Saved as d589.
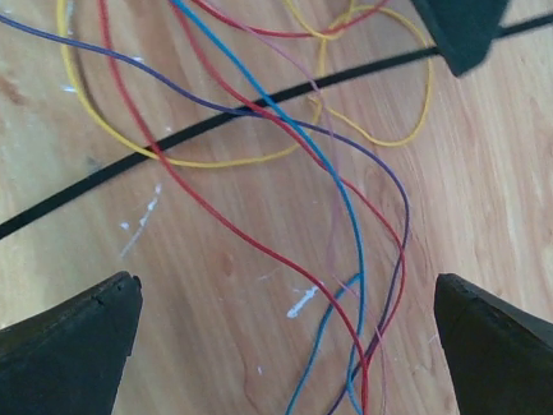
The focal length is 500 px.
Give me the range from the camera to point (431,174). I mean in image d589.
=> approximately 29.7 cm
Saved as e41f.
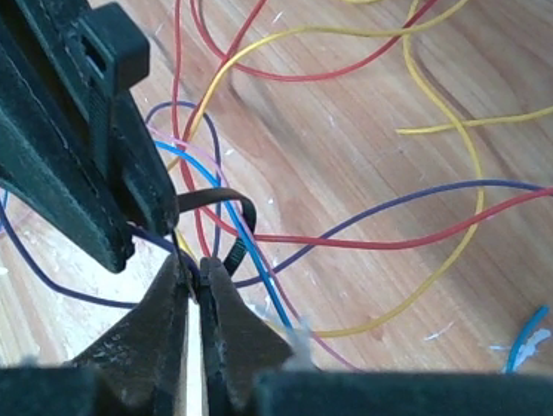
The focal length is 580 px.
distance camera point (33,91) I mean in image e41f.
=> approximately 8.2 cm
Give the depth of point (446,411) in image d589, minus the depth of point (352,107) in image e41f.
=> 6.9 cm
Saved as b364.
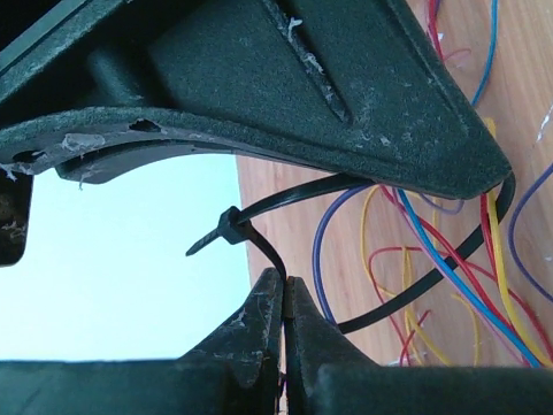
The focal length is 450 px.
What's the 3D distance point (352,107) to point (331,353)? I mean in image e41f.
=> approximately 9.6 cm
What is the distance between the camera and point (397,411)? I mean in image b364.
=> approximately 3.1 cm
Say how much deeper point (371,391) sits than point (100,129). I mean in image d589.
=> approximately 7.6 cm
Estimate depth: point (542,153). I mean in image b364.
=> approximately 19.0 cm
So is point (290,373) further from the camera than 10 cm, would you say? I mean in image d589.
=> yes
